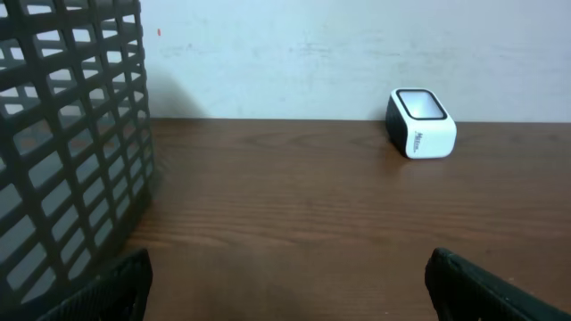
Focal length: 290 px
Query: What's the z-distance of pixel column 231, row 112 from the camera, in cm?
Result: 62.1
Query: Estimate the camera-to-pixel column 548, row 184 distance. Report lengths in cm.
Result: 44.8
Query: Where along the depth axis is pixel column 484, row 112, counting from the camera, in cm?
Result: 64.5
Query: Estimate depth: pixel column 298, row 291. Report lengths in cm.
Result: 27.8
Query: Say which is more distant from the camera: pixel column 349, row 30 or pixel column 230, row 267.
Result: pixel column 349, row 30
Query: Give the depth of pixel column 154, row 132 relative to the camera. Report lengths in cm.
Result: 55.8
